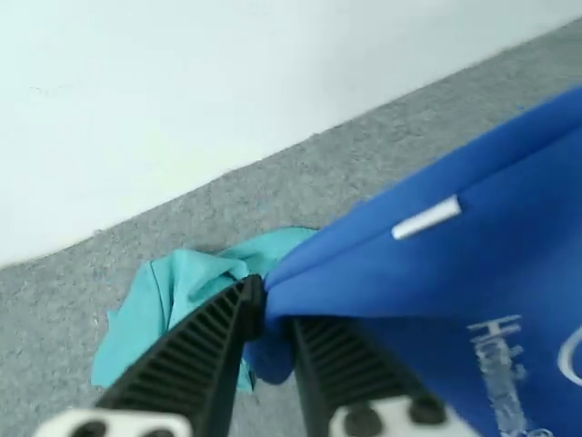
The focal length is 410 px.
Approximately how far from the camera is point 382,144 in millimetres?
421

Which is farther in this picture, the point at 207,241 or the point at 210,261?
the point at 207,241

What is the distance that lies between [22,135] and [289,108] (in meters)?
0.253

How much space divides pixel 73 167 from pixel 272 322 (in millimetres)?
378

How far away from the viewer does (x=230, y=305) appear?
116 mm

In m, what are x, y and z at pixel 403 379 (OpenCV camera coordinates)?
(0.024, 0.034, 0.087)

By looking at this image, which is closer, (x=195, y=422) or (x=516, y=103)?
(x=195, y=422)

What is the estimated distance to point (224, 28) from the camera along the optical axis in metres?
0.345

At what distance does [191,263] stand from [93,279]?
16.6 centimetres

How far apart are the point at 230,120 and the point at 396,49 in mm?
176

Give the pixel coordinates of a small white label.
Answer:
(426, 218)

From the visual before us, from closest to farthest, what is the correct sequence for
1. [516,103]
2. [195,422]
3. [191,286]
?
[195,422] < [191,286] < [516,103]

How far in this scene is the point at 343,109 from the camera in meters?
0.441

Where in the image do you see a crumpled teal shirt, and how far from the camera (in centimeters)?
(181, 290), 34.7 centimeters

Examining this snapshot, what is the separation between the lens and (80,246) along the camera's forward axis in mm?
501

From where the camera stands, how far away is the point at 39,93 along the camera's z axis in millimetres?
353

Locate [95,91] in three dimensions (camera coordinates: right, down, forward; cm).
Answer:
(-17.1, -11.3, 36.3)

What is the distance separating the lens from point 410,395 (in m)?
0.082

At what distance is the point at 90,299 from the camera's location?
0.453 m
